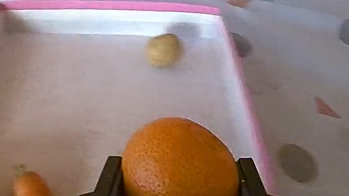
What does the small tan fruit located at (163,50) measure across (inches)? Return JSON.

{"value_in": 1.1}

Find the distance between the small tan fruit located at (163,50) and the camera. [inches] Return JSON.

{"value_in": 9.9}

